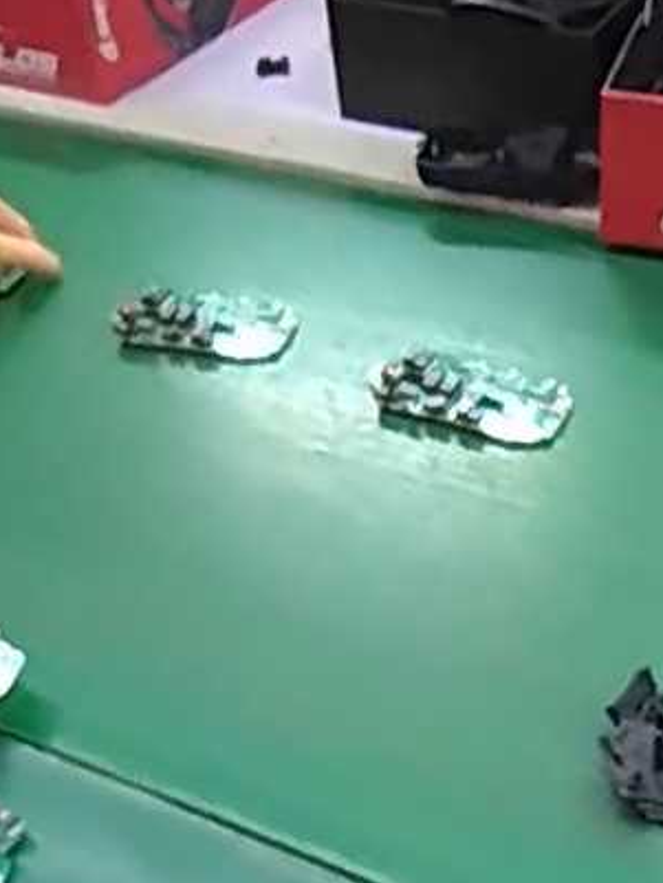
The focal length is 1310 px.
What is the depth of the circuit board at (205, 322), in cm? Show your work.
Opposite edges: (114, 313), (296, 338)
Actual span ≈ 9.6 cm
Apparent span = √((296 - 114)² + (338 - 313)²) = 184 px
Depth = focal length × actual span / apparent span = 1310 × 9.6 / 184 = 68.3 cm
